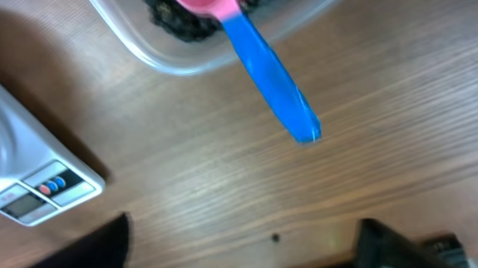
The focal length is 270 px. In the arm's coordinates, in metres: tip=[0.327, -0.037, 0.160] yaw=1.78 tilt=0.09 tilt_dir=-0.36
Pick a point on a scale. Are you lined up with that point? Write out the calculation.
Scale: at (40, 182)
Where the gripper would land: (258, 78)
Gap right in the picture ≈ -0.246 m
Gap up in the picture ≈ -0.122 m
Picture right, in the arm's axes = (cos(yaw), sin(yaw)) = (cos(1.78), sin(1.78)) = (-0.208, 0.978)
Picture up, in the arm's axes = (-sin(yaw), cos(yaw)) = (-0.978, -0.208)
Move = gap right * picture right + gap up * picture up = -0.246 * (-0.208, 0.978) + (-0.122) * (-0.978, -0.208) = (0.170, -0.215) m
Goal = tip + move = (0.327, -0.037) + (0.170, -0.215) = (0.497, -0.252) m
Distance to move = sqrt(0.170^2 + (-0.215)^2) = 0.274 m
Lined up (within 0.02 m)? 0.274 >= 0.02, so no
